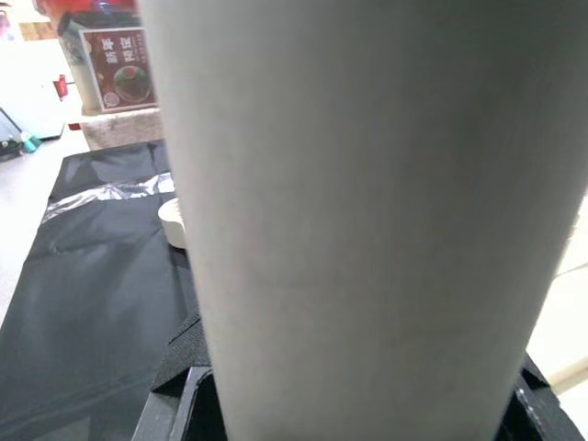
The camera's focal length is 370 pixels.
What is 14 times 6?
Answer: 14 times 6 is 84.
Which of the red-labelled box at (x=120, y=64) or the spot at (x=77, y=343) is the shorter distance from the camera?
Answer: The spot at (x=77, y=343).
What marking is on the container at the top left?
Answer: It has a dark red label with pale characters and a round picture.
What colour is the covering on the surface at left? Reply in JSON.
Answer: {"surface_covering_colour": "black"}
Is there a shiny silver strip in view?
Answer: Yes, there is.
